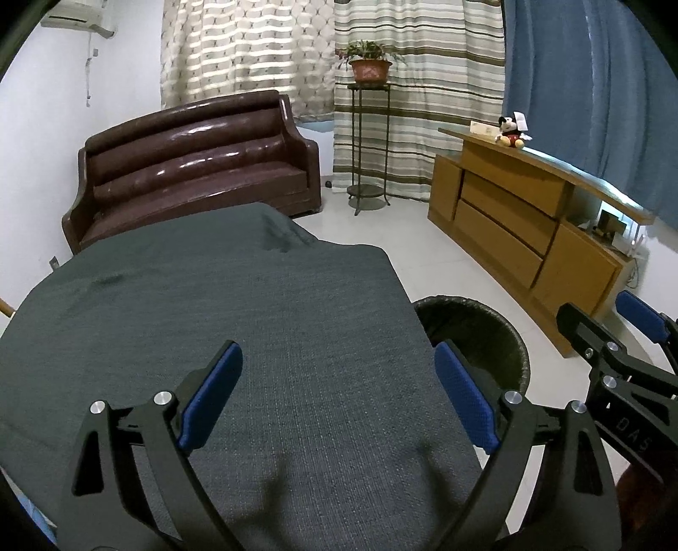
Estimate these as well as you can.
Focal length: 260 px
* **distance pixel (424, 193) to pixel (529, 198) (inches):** 48
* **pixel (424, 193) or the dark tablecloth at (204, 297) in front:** dark tablecloth at (204, 297)
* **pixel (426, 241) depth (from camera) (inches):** 61
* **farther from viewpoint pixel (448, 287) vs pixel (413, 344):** pixel (448, 287)
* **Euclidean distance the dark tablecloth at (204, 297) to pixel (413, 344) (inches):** 9
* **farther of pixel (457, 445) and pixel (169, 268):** pixel (169, 268)
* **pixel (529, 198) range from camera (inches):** 33
